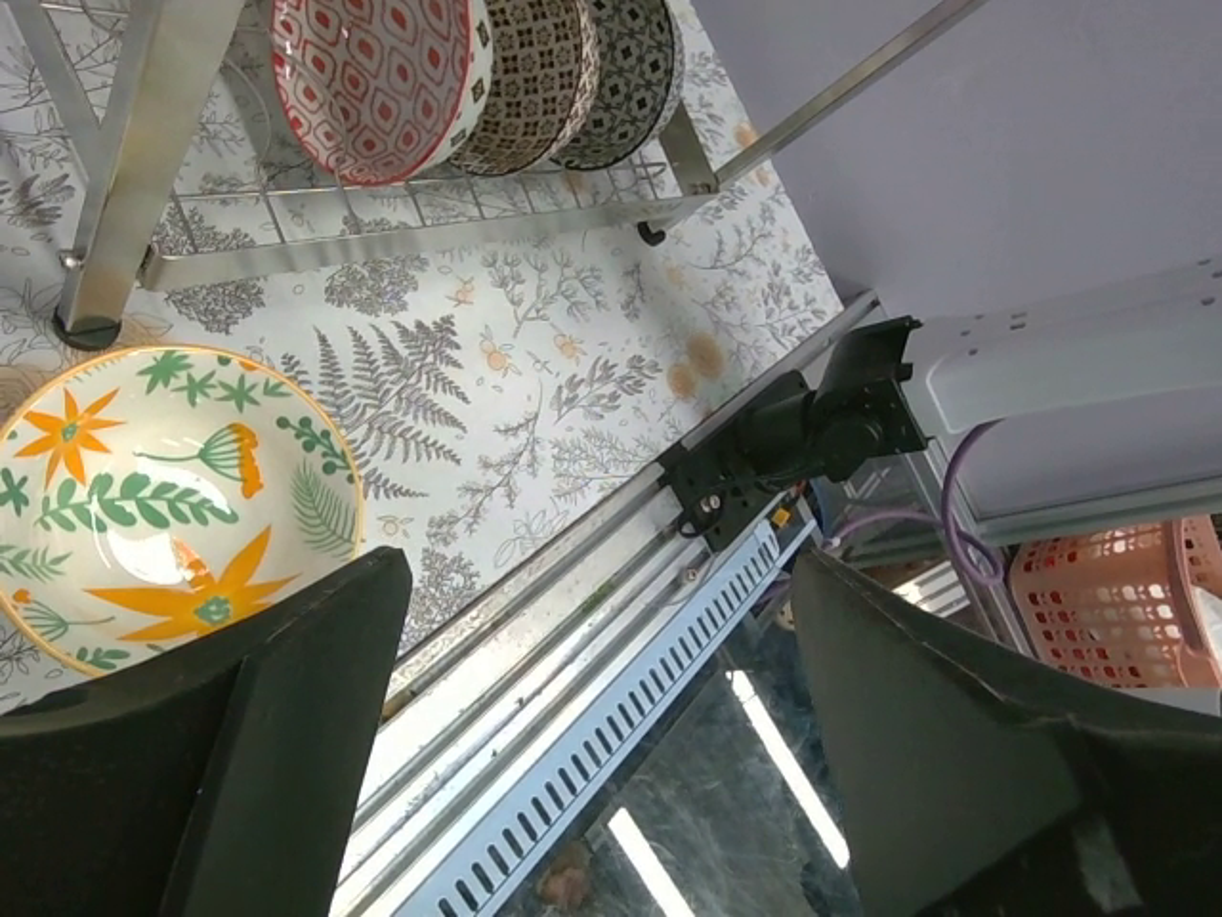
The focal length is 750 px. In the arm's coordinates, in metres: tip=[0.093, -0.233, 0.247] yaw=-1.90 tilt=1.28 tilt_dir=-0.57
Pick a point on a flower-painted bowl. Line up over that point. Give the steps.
Flower-painted bowl: at (180, 488)
Spot straight below the gripper: (255, 644)
Offset right in the picture ≈ -0.043 m
Offset up in the picture ≈ 0.058 m
Picture right, in the arm's axes = (cos(yaw), sin(yaw)) = (cos(-1.90), sin(-1.90)) = (-0.323, -0.946)
Picture up, in the arm's axes = (-sin(yaw), cos(yaw)) = (0.946, -0.323)
Move = offset right * picture right + offset up * picture up = -0.043 * (-0.323, -0.946) + 0.058 * (0.946, -0.323) = (0.069, 0.022) m
Target = tip + move = (0.093, -0.233) + (0.069, 0.022) = (0.162, -0.211) m
Length of the move = sqrt(0.069^2 + 0.022^2) = 0.072 m
Already lined up (within 0.02 m)? 0.072 >= 0.02, so no
